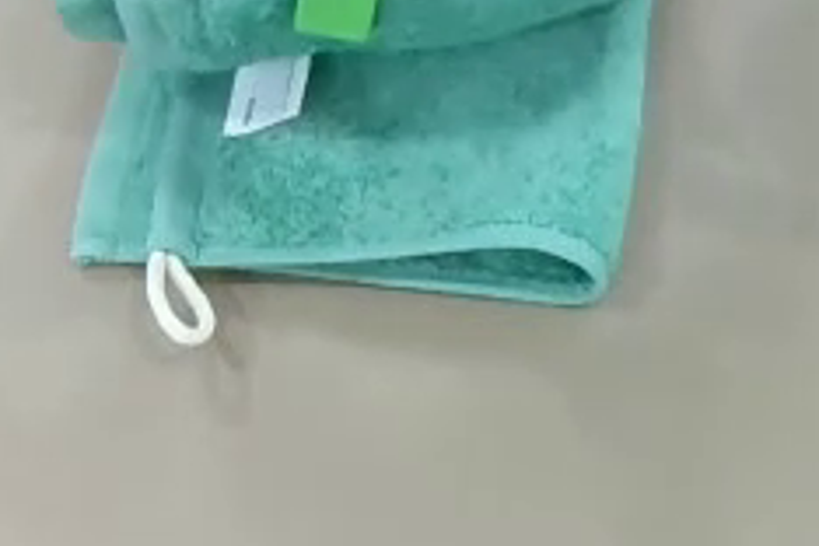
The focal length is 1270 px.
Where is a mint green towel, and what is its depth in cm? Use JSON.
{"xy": [453, 155], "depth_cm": 41.2}
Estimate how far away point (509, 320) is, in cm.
38.8
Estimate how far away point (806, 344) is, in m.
0.385
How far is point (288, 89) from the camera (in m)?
0.421
